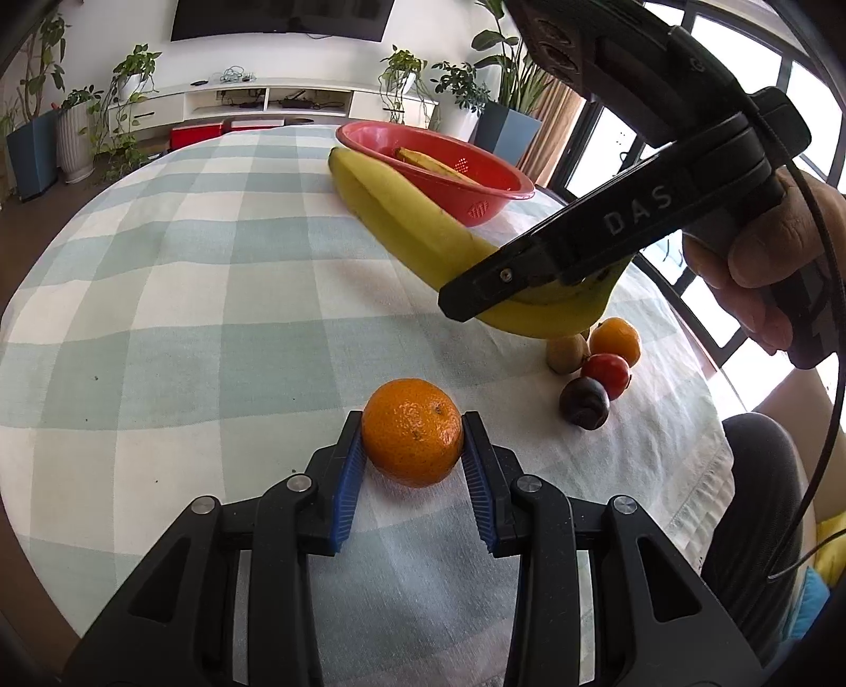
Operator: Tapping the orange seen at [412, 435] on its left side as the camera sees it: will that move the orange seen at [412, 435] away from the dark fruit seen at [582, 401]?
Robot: No.
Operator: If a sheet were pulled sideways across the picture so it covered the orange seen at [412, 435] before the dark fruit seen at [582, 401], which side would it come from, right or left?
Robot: Left.
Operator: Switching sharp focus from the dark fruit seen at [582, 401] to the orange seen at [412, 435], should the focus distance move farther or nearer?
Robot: Nearer.
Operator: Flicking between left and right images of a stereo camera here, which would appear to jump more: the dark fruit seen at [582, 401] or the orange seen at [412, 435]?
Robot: The orange.
